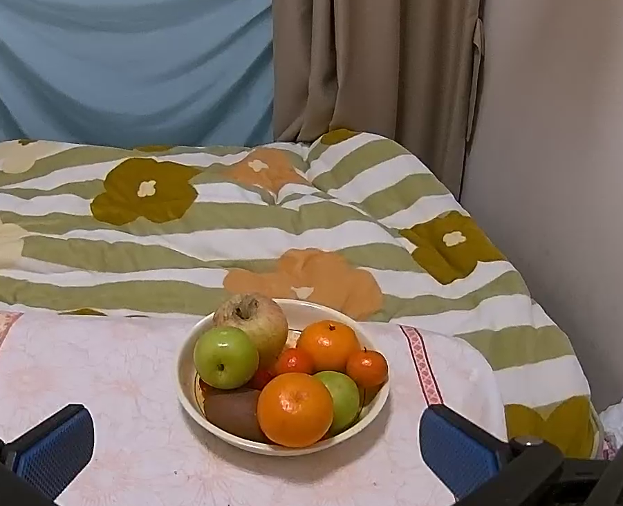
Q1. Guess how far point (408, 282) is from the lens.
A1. 37.7 in

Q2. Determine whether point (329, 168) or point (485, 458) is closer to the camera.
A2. Point (485, 458)

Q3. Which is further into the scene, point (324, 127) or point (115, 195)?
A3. Point (324, 127)

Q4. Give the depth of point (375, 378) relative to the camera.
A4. 17.4 in

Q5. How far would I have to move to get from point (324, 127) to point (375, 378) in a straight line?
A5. 44.1 in

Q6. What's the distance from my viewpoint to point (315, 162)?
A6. 55.6 in

